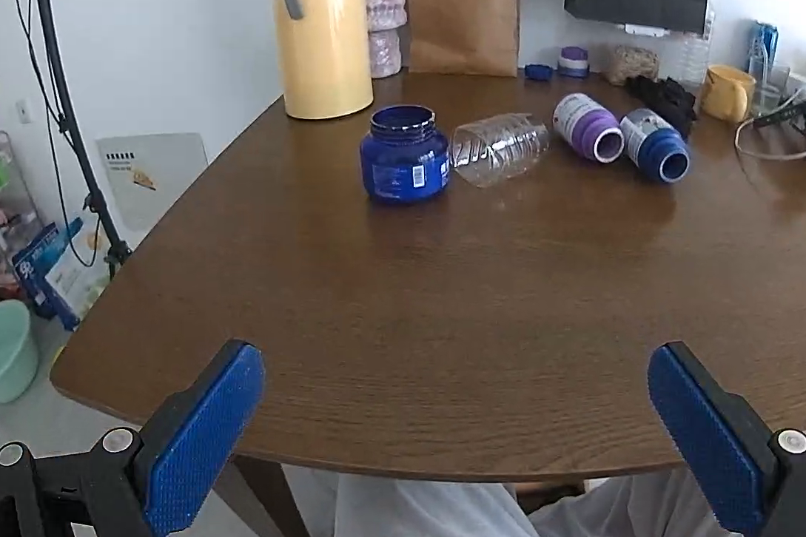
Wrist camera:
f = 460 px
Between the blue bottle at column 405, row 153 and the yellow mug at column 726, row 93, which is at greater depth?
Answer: the yellow mug
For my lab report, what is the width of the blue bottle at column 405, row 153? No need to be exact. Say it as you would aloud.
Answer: eighty-two millimetres
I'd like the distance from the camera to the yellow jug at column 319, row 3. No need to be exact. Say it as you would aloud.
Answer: five hundred forty-six millimetres
